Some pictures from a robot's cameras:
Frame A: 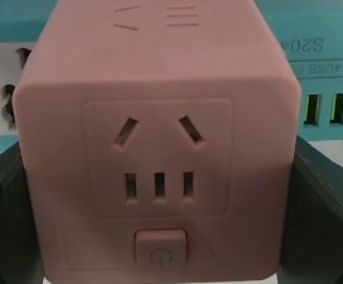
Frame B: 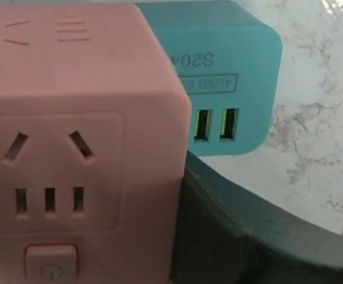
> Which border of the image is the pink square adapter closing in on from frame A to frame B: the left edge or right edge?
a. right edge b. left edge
b. left edge
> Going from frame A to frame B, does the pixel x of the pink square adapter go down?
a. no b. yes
b. yes
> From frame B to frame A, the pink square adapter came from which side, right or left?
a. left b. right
a. left
